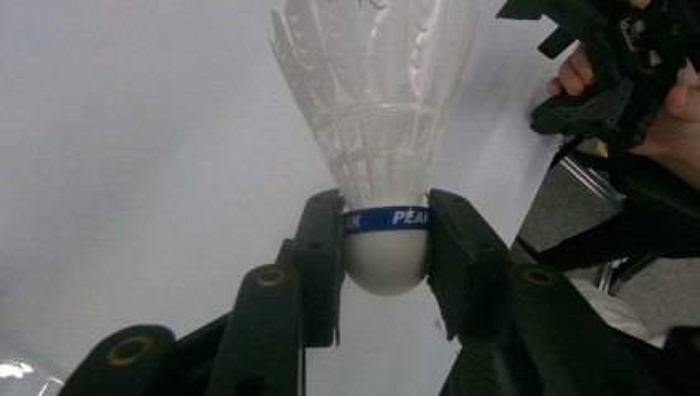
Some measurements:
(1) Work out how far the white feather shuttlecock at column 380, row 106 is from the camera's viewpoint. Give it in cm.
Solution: 9 centimeters.
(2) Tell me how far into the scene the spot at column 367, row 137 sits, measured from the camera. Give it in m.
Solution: 0.09 meters.
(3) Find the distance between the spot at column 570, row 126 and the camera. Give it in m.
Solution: 0.24 meters.
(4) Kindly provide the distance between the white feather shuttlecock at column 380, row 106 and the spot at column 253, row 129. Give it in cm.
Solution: 20 centimeters.
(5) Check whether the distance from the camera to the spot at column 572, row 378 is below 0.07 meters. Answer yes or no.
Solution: Yes.
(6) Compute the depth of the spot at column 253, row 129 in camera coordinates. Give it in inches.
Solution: 11 inches.
